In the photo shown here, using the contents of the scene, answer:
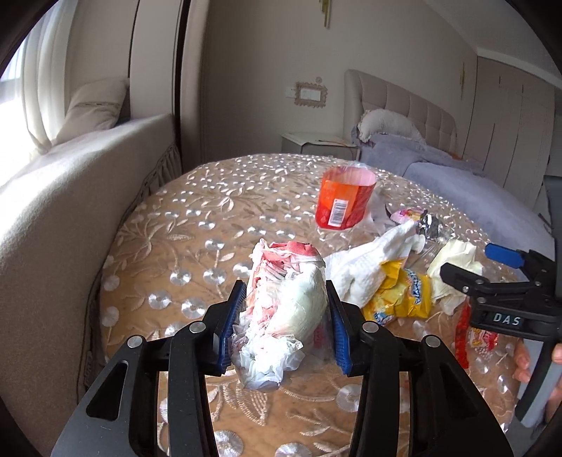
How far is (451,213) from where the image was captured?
1.363 ft

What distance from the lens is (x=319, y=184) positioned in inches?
17.55

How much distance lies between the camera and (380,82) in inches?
54.52

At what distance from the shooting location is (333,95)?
144.0 cm

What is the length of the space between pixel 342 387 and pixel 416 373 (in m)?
0.101

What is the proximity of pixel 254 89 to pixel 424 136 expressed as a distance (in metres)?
1.816

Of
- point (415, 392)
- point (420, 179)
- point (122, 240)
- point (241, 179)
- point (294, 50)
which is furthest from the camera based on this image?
point (294, 50)

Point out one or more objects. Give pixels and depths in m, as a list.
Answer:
- desk (197, 225): 0.287 m

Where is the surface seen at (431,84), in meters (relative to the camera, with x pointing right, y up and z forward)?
(1.693, 1.704, 1.534)

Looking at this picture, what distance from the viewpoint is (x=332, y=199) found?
0.206 m

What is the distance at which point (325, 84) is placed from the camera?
4.511ft

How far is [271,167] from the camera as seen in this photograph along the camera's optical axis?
0.508m

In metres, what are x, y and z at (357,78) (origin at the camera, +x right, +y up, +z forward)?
(0.608, 1.254, 1.319)

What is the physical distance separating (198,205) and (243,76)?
1356 millimetres

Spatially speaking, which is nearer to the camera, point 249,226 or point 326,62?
point 249,226

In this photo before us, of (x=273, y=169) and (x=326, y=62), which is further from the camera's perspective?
(x=326, y=62)

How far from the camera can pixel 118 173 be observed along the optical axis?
0.291m

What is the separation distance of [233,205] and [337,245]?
0.570 feet
